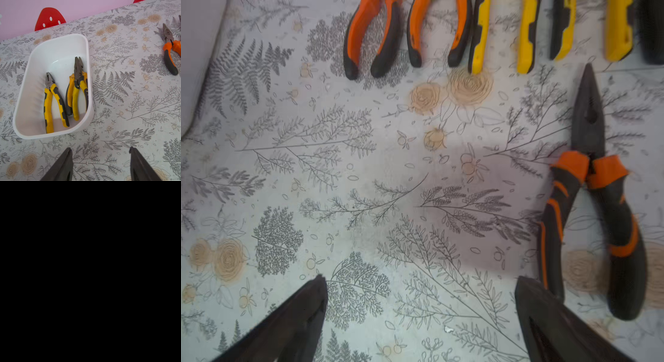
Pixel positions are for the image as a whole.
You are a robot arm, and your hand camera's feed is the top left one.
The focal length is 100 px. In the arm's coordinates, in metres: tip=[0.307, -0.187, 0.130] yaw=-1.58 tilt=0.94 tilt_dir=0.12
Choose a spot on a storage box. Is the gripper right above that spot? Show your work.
Storage box: at (56, 46)
Going straight down, the gripper lands at: (114, 149)
Offset right in the picture ≈ -0.152 m
Offset up in the picture ≈ 0.247 m
Picture right, in the arm's axes = (cos(yaw), sin(yaw)) = (cos(-1.58), sin(-1.58)) = (-0.009, -1.000)
Picture up, in the arm's axes = (-sin(yaw), cos(yaw)) = (1.000, -0.009)
Move = offset right × picture right + offset up × picture up = -0.152 × (-0.009, -1.000) + 0.247 × (1.000, -0.009) = (0.248, 0.150) m
Goal = tip + move = (0.307, -0.187) + (0.248, 0.150) = (0.555, -0.037) m
Length of the move = √(0.248² + 0.150²) = 0.290 m
Lined up (within 0.02 m)? 0.290 ≥ 0.02, so no
